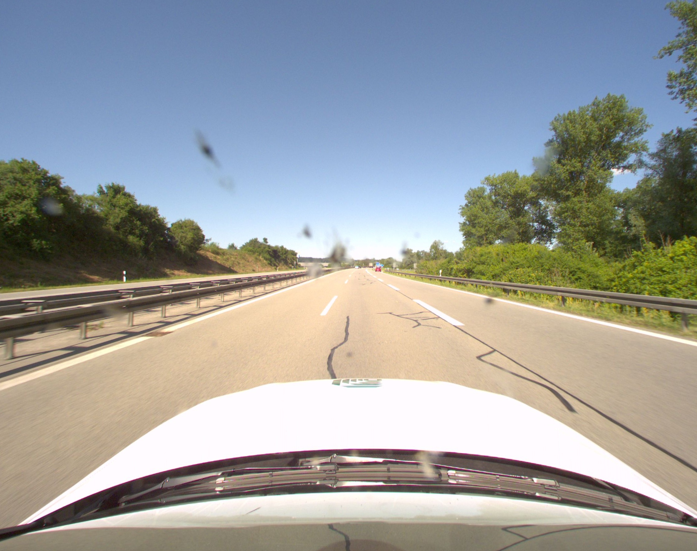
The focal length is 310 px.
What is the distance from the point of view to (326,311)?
1045 centimetres

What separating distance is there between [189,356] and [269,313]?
4880mm

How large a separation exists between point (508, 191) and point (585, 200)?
20.8m

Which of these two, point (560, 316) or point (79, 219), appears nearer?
point (560, 316)

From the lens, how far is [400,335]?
6712mm

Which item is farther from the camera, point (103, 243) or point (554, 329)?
point (103, 243)

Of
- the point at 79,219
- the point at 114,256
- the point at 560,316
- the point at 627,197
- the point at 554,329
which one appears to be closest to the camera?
the point at 554,329

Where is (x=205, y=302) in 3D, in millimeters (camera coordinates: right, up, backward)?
(-5903, -1095, -12754)

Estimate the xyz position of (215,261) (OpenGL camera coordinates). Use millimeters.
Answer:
(-25372, 2729, -58593)

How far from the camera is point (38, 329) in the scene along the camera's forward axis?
527 cm

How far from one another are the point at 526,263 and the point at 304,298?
28.4m

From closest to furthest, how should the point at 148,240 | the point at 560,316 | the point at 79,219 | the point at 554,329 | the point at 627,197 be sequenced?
the point at 554,329, the point at 560,316, the point at 79,219, the point at 148,240, the point at 627,197

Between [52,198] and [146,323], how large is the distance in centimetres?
2745

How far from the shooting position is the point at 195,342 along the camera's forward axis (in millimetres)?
6367

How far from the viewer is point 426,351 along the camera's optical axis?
546 centimetres

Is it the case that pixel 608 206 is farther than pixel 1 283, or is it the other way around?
pixel 608 206

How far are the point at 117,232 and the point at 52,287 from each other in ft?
56.1

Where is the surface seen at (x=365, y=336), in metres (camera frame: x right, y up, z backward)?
(0.37, -1.29, -6.63)

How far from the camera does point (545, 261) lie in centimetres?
3132

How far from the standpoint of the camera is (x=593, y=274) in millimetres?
28477

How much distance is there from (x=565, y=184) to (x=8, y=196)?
77899 millimetres

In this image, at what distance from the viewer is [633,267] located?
1929 centimetres

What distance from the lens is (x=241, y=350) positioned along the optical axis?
5660 mm
